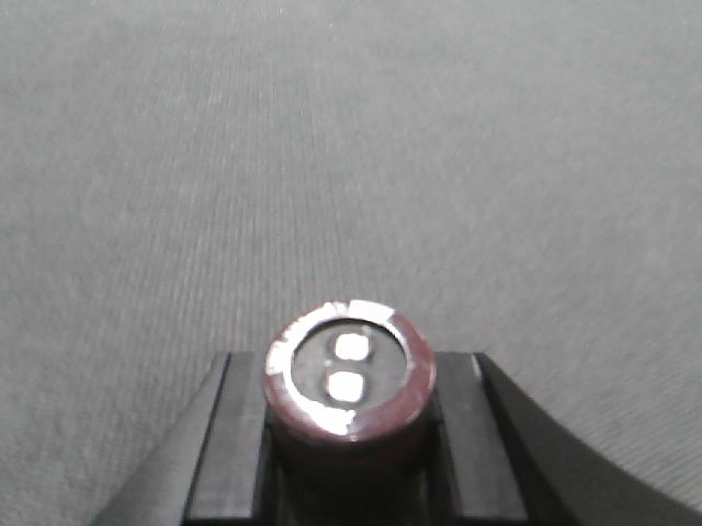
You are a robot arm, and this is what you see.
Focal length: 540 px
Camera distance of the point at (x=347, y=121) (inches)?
approx. 8.9 in
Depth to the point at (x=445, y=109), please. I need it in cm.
approx. 23.3 cm
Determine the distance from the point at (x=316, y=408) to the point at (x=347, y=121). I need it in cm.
approx. 16.3 cm
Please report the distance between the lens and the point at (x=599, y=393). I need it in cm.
approx. 15.3 cm
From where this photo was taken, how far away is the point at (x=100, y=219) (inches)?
approx. 7.5 in
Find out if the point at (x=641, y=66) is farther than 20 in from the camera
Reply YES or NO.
NO
